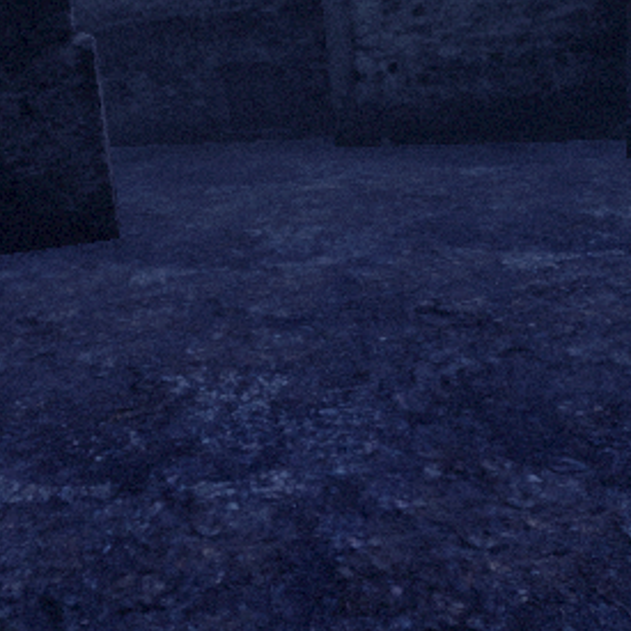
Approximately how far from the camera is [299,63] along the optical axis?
12353mm

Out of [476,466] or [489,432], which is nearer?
[476,466]

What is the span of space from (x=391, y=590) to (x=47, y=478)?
1.92 meters

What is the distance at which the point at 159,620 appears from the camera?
316 centimetres

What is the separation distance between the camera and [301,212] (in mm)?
8557

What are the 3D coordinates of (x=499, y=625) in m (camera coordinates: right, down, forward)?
(0.64, 1.11, 3.14)

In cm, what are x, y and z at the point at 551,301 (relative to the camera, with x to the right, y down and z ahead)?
(165, -16, 580)

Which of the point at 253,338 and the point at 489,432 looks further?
the point at 253,338

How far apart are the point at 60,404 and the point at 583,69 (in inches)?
336

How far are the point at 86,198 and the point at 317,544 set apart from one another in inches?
220

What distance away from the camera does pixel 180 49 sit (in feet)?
42.4

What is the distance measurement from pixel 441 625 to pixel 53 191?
6309 mm

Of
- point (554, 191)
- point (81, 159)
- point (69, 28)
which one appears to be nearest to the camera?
point (69, 28)

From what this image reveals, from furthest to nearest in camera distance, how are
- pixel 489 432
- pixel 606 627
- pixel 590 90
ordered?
pixel 590 90, pixel 489 432, pixel 606 627

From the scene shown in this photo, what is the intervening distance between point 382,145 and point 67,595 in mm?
9496

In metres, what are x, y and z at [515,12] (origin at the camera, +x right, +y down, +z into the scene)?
(2.69, -4.21, 10.22)

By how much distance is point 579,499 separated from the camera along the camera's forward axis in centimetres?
379

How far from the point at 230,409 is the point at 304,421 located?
472 millimetres

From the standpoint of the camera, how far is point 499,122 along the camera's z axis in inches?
430

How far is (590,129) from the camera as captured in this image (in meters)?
10.6

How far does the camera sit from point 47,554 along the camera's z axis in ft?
11.5

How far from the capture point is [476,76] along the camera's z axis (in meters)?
10.8
